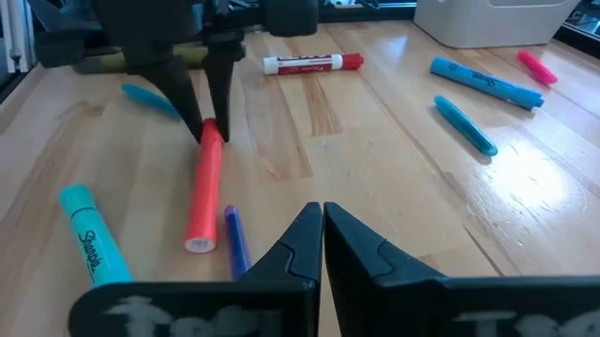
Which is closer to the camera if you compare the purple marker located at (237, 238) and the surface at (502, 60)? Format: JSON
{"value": "purple marker located at (237, 238)"}
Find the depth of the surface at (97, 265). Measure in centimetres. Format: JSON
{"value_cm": 16.1}
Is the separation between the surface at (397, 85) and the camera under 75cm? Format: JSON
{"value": true}
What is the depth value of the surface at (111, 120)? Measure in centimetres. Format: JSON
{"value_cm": 28.2}
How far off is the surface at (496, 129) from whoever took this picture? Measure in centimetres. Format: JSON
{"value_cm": 29.1}
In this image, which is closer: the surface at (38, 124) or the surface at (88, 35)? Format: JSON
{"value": "surface at (88, 35)"}
